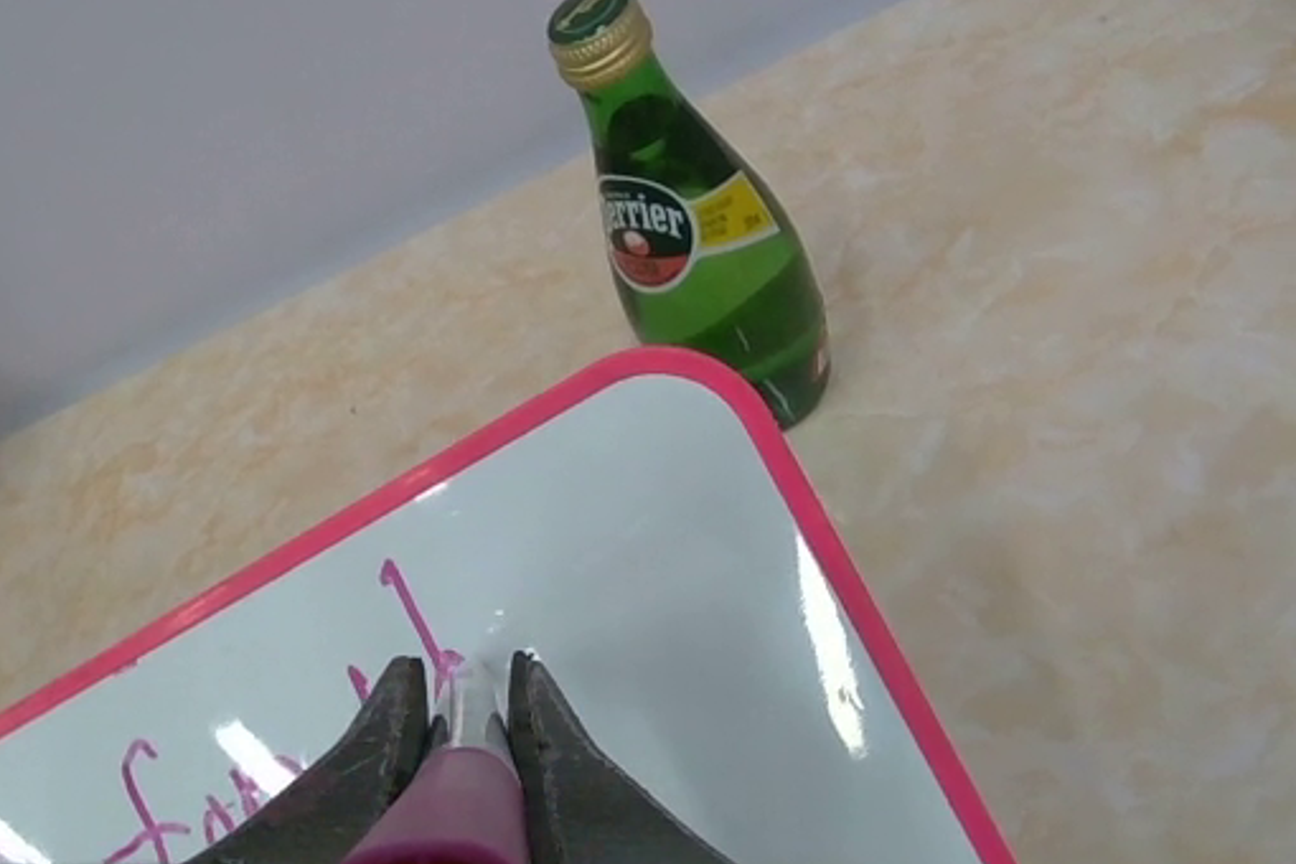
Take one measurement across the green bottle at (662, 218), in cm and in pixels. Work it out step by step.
True size: about 5.2 cm
Endpoints: (609, 246), (752, 174)
Apparent size = sqrt((752 - 609)^2 + (246 - 174)^2) = 160 px
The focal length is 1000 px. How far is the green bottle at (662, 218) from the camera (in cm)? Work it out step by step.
Distance = focal length * true size / apparent size = 1000 * 5.2 / 160 = 32.5 cm
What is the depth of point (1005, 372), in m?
0.375
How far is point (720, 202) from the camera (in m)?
0.320
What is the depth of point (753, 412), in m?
0.203
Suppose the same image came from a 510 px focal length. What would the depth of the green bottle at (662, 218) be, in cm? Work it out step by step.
Distance = focal length * true size / apparent size = 510 * 5.2 / 160 = 16.6 cm
